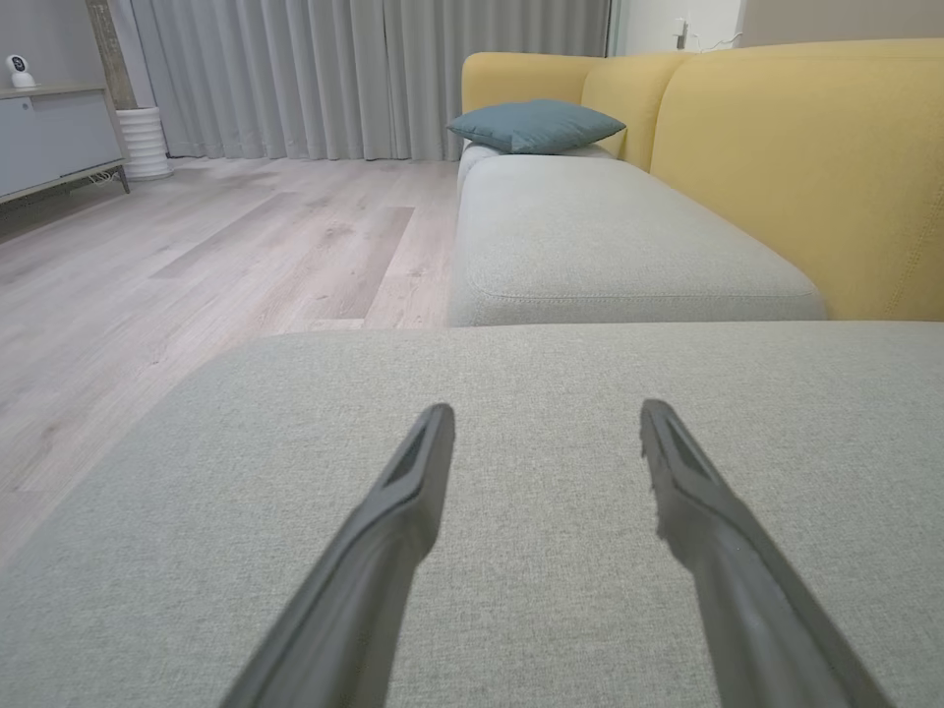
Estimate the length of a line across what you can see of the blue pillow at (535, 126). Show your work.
Physical size ≈ 64.8 cm
Endpoints: (447, 126), (624, 126)
Size in pixels = 624 − 447 = 177 px
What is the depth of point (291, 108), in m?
3.175
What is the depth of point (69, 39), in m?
2.264
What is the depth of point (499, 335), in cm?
47.3
